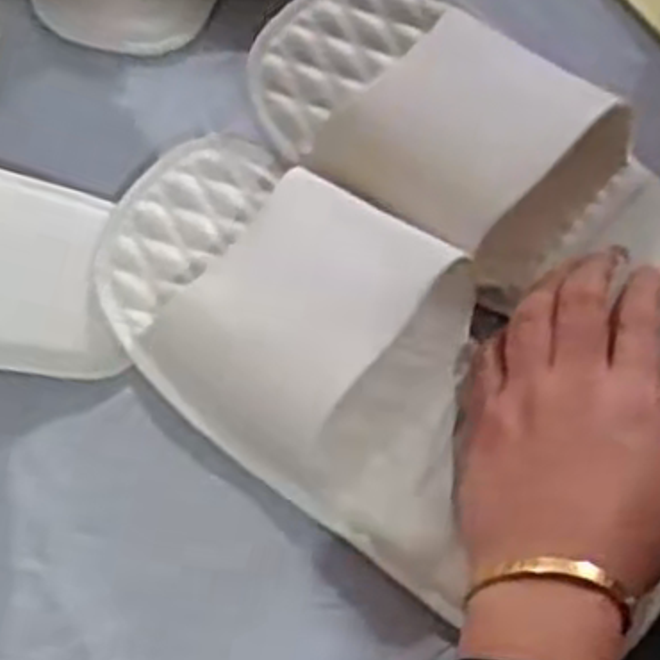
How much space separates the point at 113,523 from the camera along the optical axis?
19.41 inches

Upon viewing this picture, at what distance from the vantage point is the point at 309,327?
500 millimetres

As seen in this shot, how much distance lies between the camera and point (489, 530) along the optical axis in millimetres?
461

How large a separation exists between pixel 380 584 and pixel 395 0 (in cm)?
26.1

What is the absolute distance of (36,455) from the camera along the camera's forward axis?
50.9 cm

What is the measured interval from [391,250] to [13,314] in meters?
0.15

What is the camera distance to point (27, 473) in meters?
0.51

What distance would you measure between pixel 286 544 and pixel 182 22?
0.846ft

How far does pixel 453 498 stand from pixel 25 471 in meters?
0.18

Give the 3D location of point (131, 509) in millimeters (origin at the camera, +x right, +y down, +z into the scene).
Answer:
(-81, 73, 496)

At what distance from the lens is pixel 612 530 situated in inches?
17.18

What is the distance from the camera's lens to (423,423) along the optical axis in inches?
19.67

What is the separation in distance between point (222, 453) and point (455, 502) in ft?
0.32

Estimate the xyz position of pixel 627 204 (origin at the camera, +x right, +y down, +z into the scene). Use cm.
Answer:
(12.9, -5.4, 54.9)

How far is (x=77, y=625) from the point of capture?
47.3 cm

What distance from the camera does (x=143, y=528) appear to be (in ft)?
1.61

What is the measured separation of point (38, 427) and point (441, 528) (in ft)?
0.57

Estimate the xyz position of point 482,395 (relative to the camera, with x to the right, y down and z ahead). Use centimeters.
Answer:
(6.0, 2.6, 48.9)
